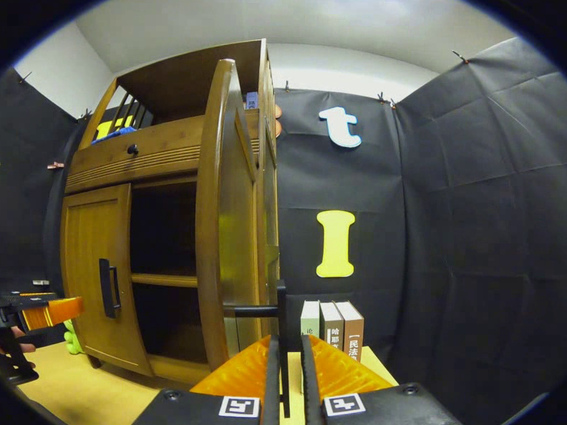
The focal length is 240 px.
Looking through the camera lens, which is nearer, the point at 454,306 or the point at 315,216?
the point at 454,306

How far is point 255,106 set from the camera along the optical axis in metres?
0.69

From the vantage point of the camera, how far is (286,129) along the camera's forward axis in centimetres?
103.7

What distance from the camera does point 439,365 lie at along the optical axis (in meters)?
0.53

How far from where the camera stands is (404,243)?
929 millimetres

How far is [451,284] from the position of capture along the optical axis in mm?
639

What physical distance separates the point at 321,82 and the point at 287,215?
38.13 inches

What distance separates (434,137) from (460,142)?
161mm

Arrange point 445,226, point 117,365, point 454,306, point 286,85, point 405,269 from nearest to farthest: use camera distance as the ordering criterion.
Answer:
1. point 117,365
2. point 454,306
3. point 445,226
4. point 405,269
5. point 286,85

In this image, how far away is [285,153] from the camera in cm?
100.2

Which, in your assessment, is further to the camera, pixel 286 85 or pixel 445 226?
pixel 286 85

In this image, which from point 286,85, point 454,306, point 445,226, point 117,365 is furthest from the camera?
point 286,85

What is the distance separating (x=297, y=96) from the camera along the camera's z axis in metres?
1.10

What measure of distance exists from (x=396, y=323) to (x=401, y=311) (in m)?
0.07

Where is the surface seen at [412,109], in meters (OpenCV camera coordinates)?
(0.657, -0.625, 0.940)

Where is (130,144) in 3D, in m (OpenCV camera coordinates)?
(-0.359, -0.191, 0.434)

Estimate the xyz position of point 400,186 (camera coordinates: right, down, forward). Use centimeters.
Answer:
(55.1, -15.0, 97.8)

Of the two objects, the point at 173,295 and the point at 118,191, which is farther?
the point at 173,295

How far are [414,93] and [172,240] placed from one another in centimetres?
137.1

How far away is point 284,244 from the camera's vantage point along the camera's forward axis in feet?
3.06

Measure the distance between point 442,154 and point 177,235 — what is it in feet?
3.59

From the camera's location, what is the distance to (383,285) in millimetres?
898

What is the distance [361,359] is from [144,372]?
25.01 inches
